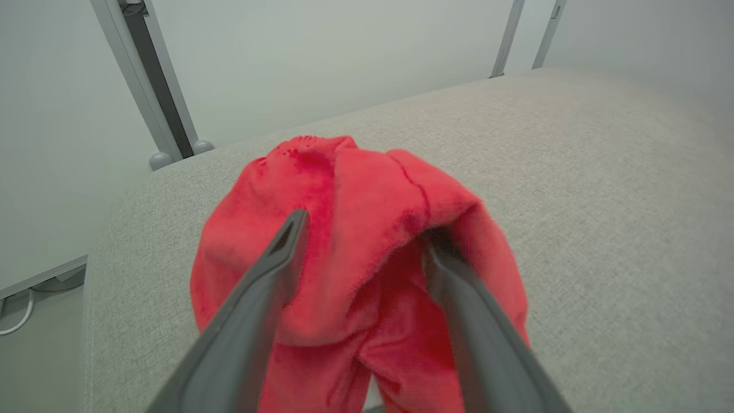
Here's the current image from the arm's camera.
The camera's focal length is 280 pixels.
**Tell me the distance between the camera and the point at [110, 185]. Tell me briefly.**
About 506 millimetres.

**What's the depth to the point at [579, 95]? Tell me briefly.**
It's about 467 millimetres away.

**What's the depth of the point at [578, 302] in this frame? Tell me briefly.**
Around 178 millimetres.

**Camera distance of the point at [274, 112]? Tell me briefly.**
Maybe 628 millimetres.

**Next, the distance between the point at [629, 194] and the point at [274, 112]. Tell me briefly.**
~622 millimetres

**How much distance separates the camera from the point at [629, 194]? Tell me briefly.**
Roughly 261 millimetres.

